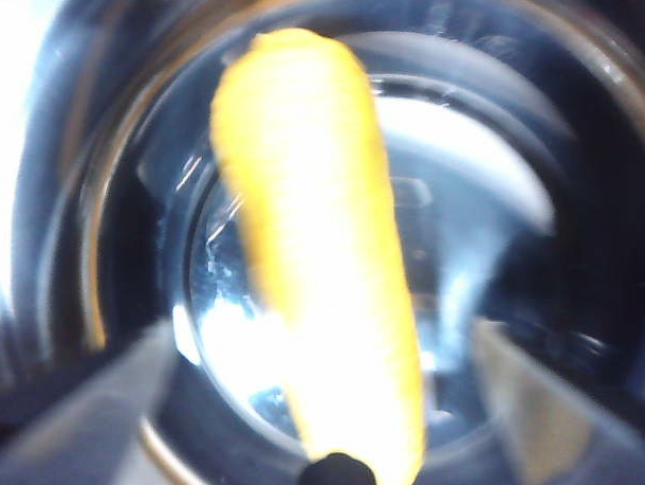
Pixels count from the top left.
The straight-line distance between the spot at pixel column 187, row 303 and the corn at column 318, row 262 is 6cm.
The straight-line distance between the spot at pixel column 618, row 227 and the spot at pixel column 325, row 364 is 10cm.
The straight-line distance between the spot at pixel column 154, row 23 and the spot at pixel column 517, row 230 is 12cm.
